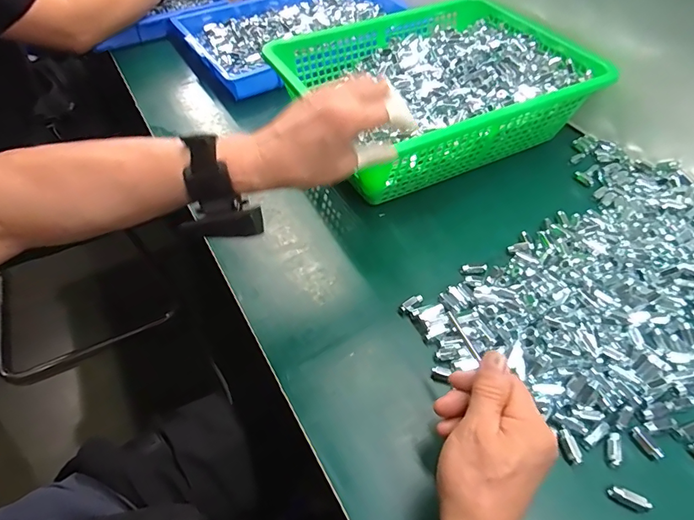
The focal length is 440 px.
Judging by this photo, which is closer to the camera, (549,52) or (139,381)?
(549,52)

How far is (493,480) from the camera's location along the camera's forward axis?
28.0 cm

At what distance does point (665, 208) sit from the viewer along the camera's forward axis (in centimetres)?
53.2

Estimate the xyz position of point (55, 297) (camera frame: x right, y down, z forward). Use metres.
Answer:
(-0.880, 0.113, 1.318)

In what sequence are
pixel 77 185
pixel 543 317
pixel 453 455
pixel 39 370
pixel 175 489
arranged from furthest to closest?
pixel 39 370 → pixel 175 489 → pixel 543 317 → pixel 77 185 → pixel 453 455

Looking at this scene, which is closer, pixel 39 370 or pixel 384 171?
pixel 384 171

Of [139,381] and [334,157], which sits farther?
[139,381]

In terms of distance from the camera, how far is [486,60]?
2.036ft

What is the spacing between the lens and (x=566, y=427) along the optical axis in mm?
379

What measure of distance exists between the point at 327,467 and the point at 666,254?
0.425 metres

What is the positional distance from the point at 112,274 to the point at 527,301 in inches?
50.33

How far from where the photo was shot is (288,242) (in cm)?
52.8

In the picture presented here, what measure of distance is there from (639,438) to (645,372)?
0.060 meters

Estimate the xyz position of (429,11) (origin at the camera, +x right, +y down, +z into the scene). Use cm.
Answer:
(13.0, -39.5, 69.6)

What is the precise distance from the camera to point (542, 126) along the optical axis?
0.593 meters

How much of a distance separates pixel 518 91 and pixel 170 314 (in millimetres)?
1098

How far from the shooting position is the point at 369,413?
39.2 cm

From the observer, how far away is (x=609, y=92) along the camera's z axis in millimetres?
606

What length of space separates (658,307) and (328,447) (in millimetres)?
369

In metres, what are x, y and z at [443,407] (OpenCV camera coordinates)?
(0.075, 0.115, 0.339)

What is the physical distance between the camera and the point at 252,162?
36.0 cm

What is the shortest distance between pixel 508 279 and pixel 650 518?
23.1 centimetres

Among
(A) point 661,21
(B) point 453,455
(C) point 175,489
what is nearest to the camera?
(B) point 453,455
